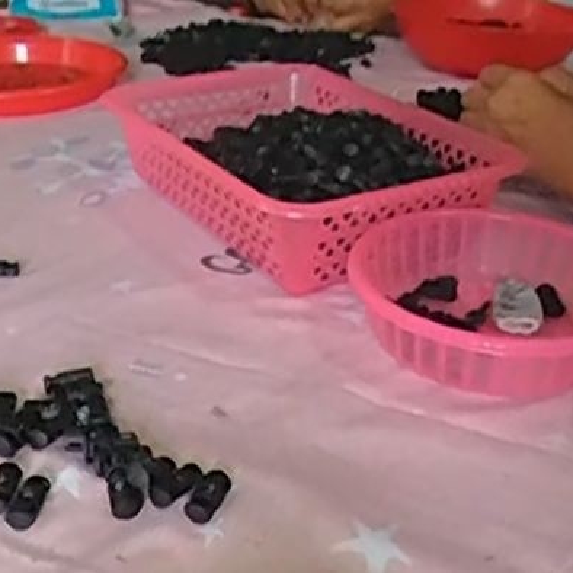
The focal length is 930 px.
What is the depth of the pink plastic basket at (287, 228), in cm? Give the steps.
Edges: (103, 95), (524, 164)
True size ~ 33.5 cm
Apparent size = sqrt((524 - 103)**2 + (164 - 95)**2) = 427 px
Distance from the camera = focal length * true size / apparent size = 930 * 33.5 / 427 = 73.0 cm
